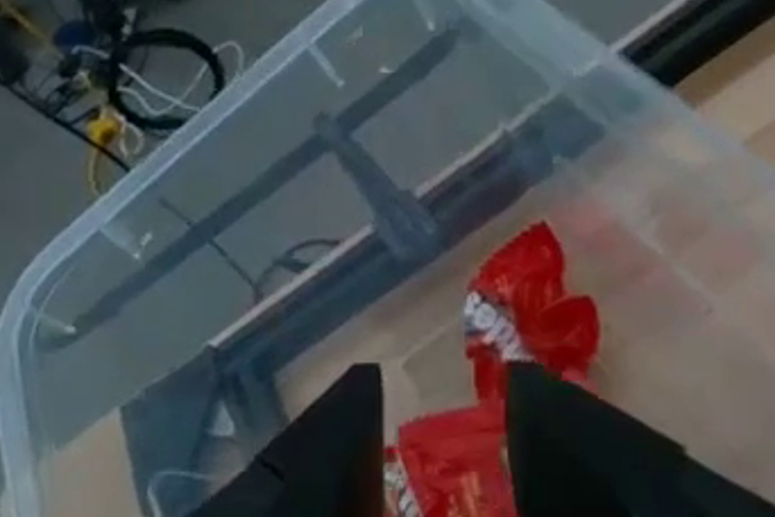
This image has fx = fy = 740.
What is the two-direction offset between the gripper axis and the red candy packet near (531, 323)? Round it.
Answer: Right by 5 cm; down by 5 cm
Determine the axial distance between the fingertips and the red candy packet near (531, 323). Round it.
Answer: Approximately 14 cm
